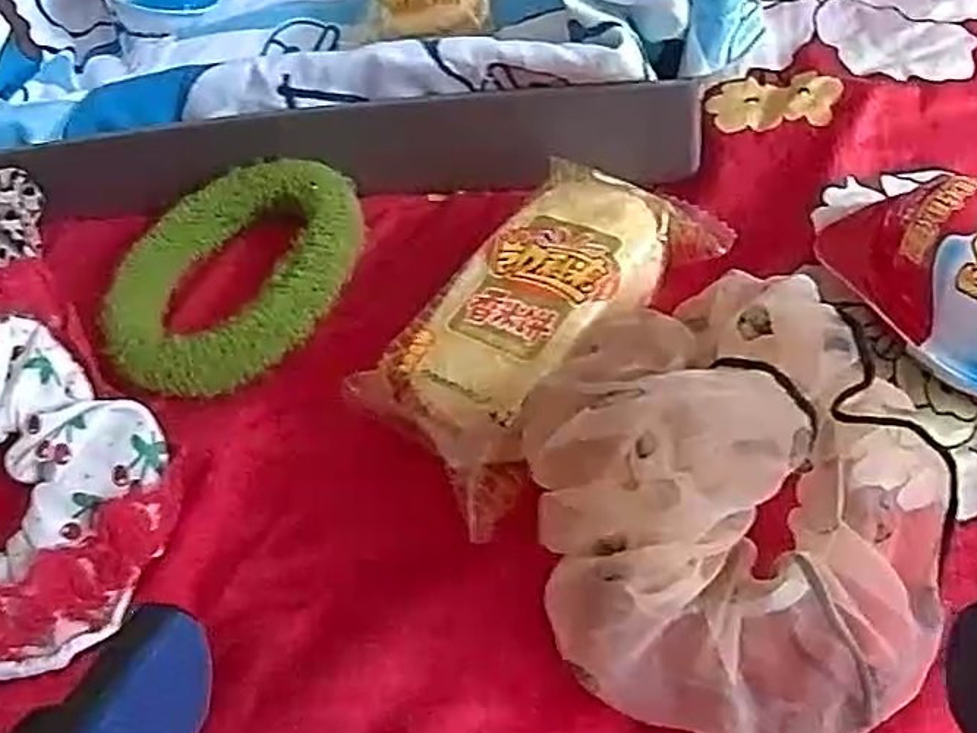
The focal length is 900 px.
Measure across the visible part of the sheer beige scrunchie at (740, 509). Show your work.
True size ≈ 8.1 cm
Edge pixels: (555, 646), (916, 414)
Size in the image = √((916 − 555)² + (646 − 414)²) = 429 px
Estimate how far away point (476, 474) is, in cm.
18.8
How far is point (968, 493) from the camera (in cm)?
19.4
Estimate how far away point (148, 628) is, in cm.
9.7
